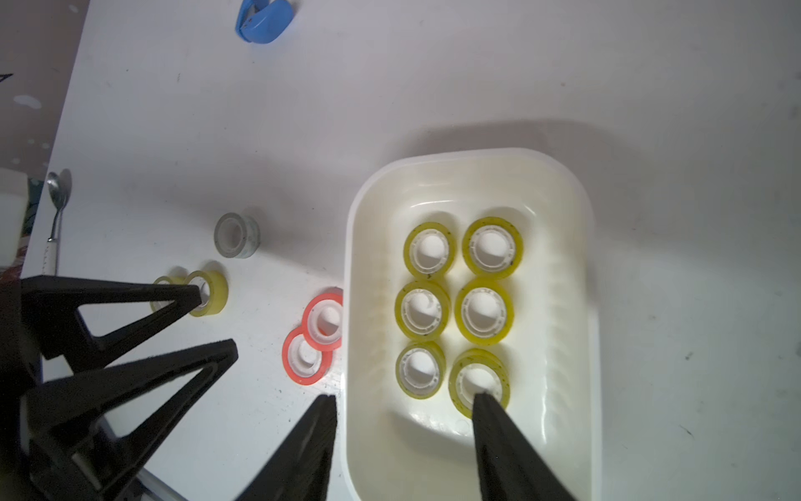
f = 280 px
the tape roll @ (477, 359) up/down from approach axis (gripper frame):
down 8.8 centimeters
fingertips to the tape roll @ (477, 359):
15.0 centimeters
